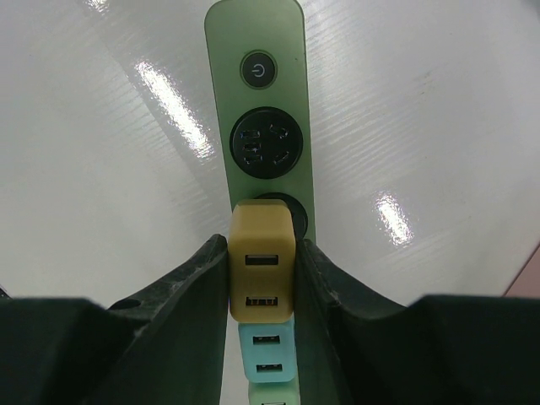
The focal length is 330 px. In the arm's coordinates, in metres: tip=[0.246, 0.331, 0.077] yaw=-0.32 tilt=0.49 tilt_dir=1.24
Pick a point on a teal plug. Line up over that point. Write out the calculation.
Teal plug: at (268, 354)
Spot straight below the gripper: (262, 241)
Offset right in the image ≈ 0.003 m
Offset up in the image ≈ -0.054 m
Image right, in the arm's axes = (cos(yaw), sin(yaw)) = (cos(-0.32), sin(-0.32)) = (0.949, -0.315)
Image up, in the arm's axes = (-sin(yaw), cos(yaw)) = (0.315, 0.949)
Move = offset right × image right + offset up × image up = 0.003 × (0.949, -0.315) + (-0.054) × (0.315, 0.949) = (-0.014, -0.052) m
New position = tip + move = (0.246, 0.331) + (-0.014, -0.052) = (0.232, 0.279) m
Distance to move = √((-0.014)² + (-0.052)²) = 0.054 m
Already lined up (within 0.02 m)? 0.054 ≥ 0.02, so no
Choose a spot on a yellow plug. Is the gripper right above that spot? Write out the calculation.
Yellow plug: at (262, 261)
Spot straight below the gripper: (262, 241)
Offset right in the image ≈ 0.001 m
Offset up in the image ≈ 0.004 m
Image right, in the arm's axes = (cos(yaw), sin(yaw)) = (cos(-0.32), sin(-0.32)) = (0.949, -0.315)
Image up, in the arm's axes = (-sin(yaw), cos(yaw)) = (0.315, 0.949)
Move = offset right × image right + offset up × image up = 0.001 × (0.949, -0.315) + 0.004 × (0.315, 0.949) = (0.002, 0.003) m
New position = tip + move = (0.246, 0.331) + (0.002, 0.003) = (0.248, 0.334) m
Distance to move = √(0.002² + 0.003²) = 0.004 m
Lined up (within 0.02 m)? 0.004 < 0.02, so yes
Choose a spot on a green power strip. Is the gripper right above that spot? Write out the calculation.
Green power strip: at (257, 51)
Spot straight below the gripper: (262, 241)
Offset right in the image ≈ -0.002 m
Offset up in the image ≈ 0.079 m
Image right, in the arm's axes = (cos(yaw), sin(yaw)) = (cos(-0.32), sin(-0.32)) = (0.949, -0.315)
Image up, in the arm's axes = (-sin(yaw), cos(yaw)) = (0.315, 0.949)
Move = offset right × image right + offset up × image up = -0.002 × (0.949, -0.315) + 0.079 × (0.315, 0.949) = (0.023, 0.076) m
New position = tip + move = (0.246, 0.331) + (0.023, 0.076) = (0.269, 0.407) m
Distance to move = √(0.023² + 0.076²) = 0.079 m
Lined up (within 0.02 m)? 0.079 ≥ 0.02, so no
